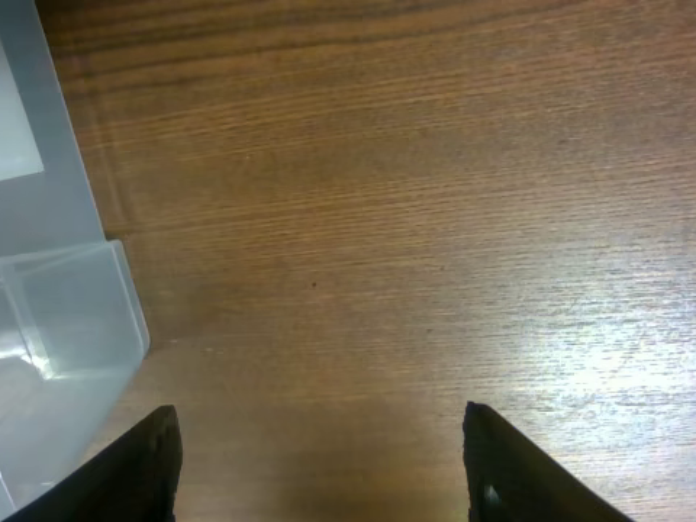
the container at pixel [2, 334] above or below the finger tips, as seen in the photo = above
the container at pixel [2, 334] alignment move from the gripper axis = left by 7.1 in, then down by 3.2 in
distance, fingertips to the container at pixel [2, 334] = 9.9 in
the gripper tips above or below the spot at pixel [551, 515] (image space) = above
